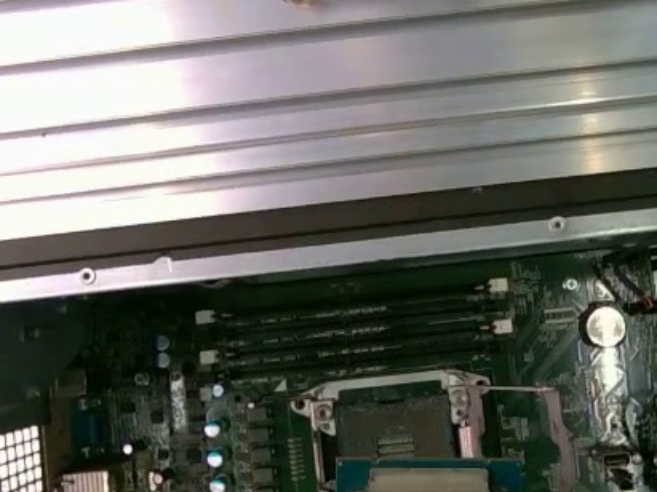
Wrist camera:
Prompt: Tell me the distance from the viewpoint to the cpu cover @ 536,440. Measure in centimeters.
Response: Roughly 31.0 cm

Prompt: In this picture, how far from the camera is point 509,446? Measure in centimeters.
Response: Roughly 31.1 cm

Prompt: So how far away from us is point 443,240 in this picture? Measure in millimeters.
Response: Roughly 179 mm

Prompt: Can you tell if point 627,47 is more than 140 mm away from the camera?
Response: Yes

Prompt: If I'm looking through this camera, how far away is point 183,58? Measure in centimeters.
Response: Roughly 38.1 cm

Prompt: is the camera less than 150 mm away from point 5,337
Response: No

